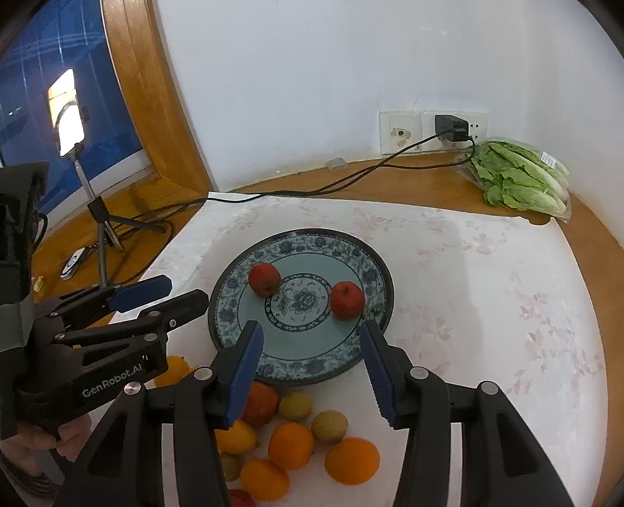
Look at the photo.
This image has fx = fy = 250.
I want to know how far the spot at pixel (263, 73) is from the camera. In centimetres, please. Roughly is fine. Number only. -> 32
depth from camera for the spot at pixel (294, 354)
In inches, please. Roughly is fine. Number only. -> 8
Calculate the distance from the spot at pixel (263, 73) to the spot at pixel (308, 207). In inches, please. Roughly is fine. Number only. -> 10
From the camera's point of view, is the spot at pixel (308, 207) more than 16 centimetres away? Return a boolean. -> True
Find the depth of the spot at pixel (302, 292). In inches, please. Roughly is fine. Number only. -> 9
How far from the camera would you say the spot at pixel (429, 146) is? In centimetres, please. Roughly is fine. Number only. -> 43
